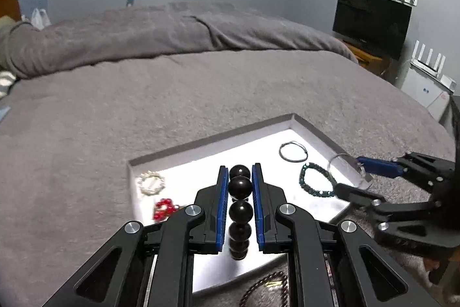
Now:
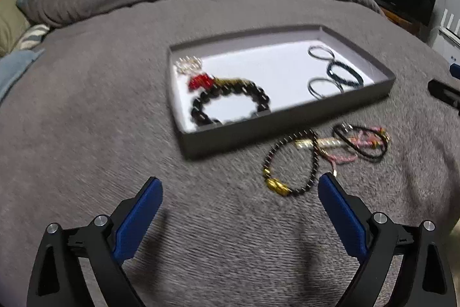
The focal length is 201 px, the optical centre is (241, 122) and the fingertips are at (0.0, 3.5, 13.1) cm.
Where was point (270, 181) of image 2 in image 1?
out of view
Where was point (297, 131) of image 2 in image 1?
[268, 273]
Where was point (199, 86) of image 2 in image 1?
[164, 215]
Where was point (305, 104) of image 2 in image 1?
[270, 262]
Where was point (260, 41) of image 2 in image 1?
[227, 142]
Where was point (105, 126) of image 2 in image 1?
[77, 253]
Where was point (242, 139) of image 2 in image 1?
[215, 291]
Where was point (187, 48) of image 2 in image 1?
[148, 161]
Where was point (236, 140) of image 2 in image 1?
[210, 292]
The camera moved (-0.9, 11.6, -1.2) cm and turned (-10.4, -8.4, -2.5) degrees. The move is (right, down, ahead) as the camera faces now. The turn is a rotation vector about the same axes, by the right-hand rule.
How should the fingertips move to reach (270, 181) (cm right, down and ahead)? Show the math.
Match in image 1: out of view, so can't triangulate
Depth by eye ≈ 15.2 cm
Right of the camera ≈ 2.3 cm
Down from the camera ≈ 4.6 cm
Offset = (right, down, depth) - fingertips = (2.3, 4.6, 15.2) - (0.0, 3.5, 13.1) = (2.3, 1.1, 2.1) cm
If I closed now, would that point be between the fingertips? no
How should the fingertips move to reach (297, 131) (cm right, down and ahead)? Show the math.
Match in image 1: (268, 273)
Lens distortion: too large to triangulate
Depth by eye ≈ 19.3 cm
Right of the camera ≈ 5.6 cm
Down from the camera ≈ 0.8 cm
Offset = (right, down, depth) - fingertips = (5.6, 0.8, 19.3) - (0.0, 3.5, 13.1) = (5.6, -2.7, 6.2) cm
If I closed now, would that point be between the fingertips? no
